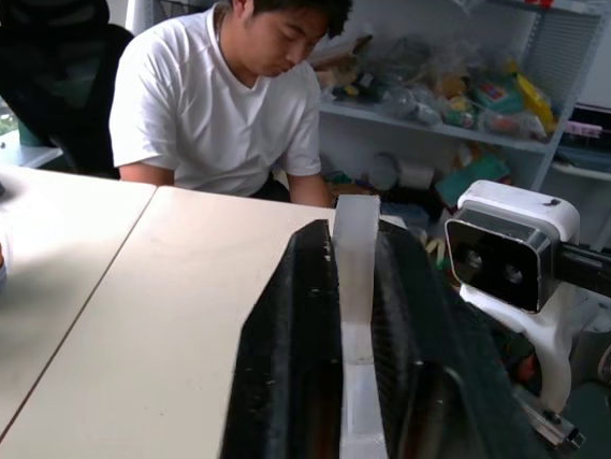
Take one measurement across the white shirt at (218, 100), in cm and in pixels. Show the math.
Physical span ≈ 45.1 cm
Opposite edges: (116, 85), (318, 116)
Span in pixels = √((318 − 116)² + (116 − 85)²) = 204 px
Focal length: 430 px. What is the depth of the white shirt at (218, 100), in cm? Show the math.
Depth = focal length × physical span / span in pixels = 430 × 45.1 / 204 = 95.1 cm
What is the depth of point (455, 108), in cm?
157.1
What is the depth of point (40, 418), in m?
0.295
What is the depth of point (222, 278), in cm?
47.3
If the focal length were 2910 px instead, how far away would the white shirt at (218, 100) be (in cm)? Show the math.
Depth = focal length × physical span / span in pixels = 2910 × 45.1 / 204 = 643.3 cm
